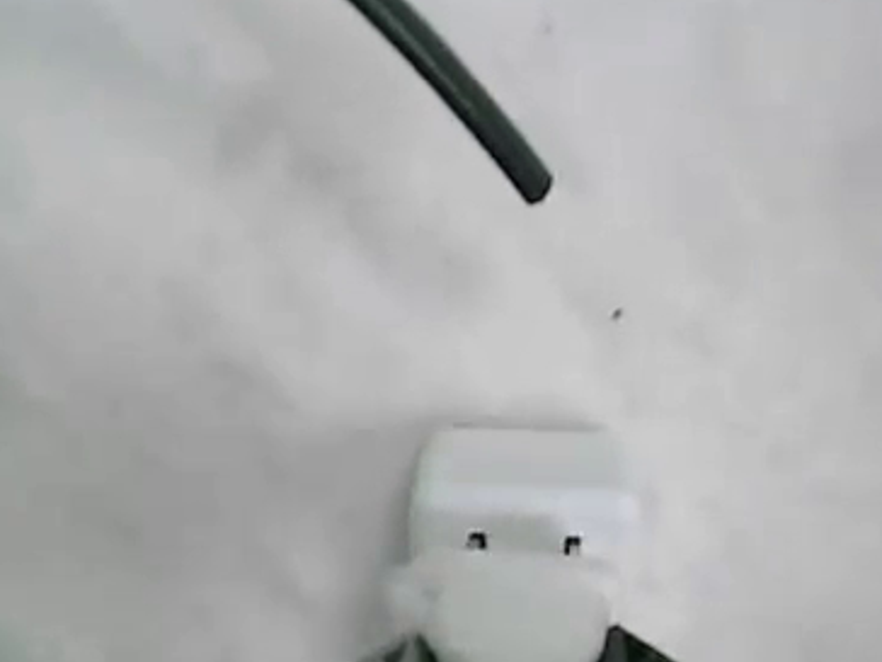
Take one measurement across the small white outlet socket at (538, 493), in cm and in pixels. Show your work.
Real size ~ 3.0 cm
Endpoints: (413, 487), (631, 498)
Apparent size = sqrt((631 - 413)**2 + (498 - 487)**2) = 218 px
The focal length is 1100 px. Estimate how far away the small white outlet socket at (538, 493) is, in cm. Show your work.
Depth = focal length * real size / apparent size = 1100 * 3.0 / 218 = 15.1 cm
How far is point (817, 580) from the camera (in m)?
0.17
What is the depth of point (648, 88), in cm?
13.3
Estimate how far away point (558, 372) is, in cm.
15.0
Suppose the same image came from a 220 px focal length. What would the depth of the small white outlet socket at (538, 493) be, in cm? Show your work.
Depth = focal length * real size / apparent size = 220 * 3.0 / 218 = 3.0 cm
